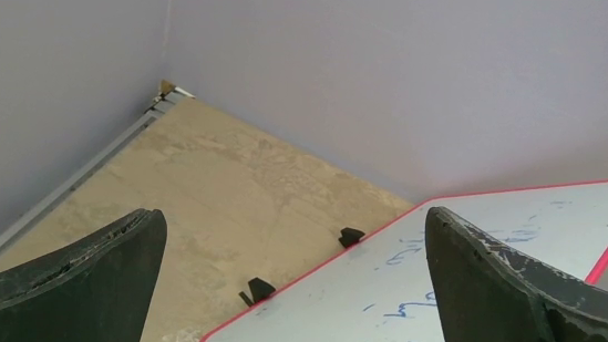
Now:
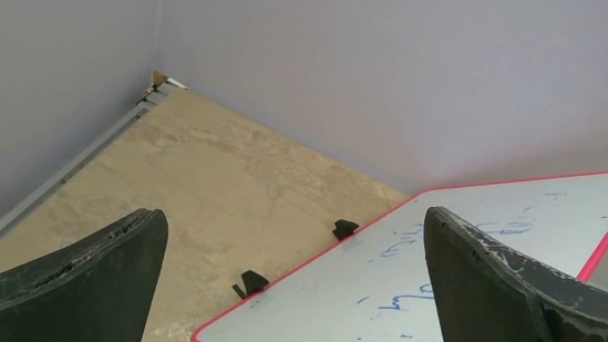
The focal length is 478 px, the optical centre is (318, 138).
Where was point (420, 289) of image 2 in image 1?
[425, 296]
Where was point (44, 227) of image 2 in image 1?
[54, 234]
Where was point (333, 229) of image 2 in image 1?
[339, 237]
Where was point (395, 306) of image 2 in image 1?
[401, 313]
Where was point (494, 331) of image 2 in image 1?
on the gripper
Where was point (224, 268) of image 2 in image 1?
[231, 275]
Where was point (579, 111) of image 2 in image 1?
[584, 119]
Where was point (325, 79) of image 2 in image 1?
[330, 88]
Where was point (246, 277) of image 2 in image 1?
[253, 284]
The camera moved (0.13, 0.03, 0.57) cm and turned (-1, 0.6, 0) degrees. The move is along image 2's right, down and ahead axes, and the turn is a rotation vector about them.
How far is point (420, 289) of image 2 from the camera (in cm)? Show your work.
Same point in image 1: (425, 296)
Lens distortion: small
With the camera's turn undone = (425, 296) rotated by (1, -0.6, 0) degrees = (419, 286)
Shift in y = 286 − 289 = -3 px, too small to triangulate
Depth ≈ 38.6 cm
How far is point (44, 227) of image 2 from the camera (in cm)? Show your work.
Same point in image 1: (54, 234)
Lens distortion: small
With the camera's turn undone = (54, 234) rotated by (1, -0.6, 0) degrees = (48, 226)
Shift in x = 48 − 44 = 4 px, too small to triangulate
Depth ≈ 50.5 cm
